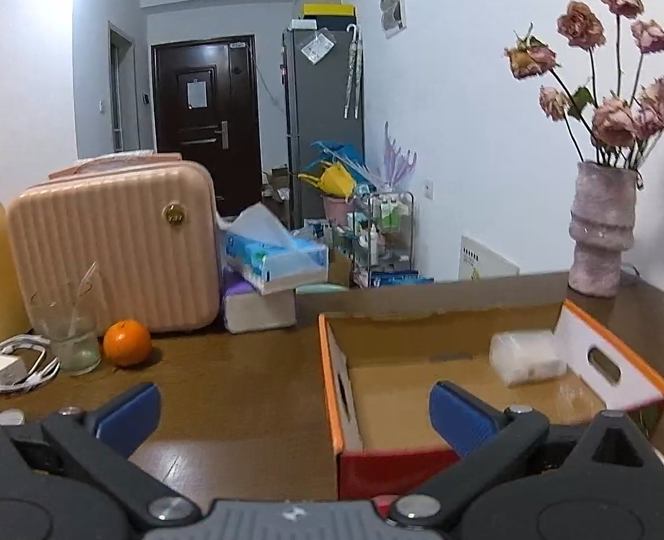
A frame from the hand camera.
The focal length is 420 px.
pixel of the pink case: <118, 249>
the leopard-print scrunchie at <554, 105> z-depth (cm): leopard-print scrunchie not visible
farther from camera (the open cardboard box at <459, 336> vs the point at <249, 51>): point at <249, 51>
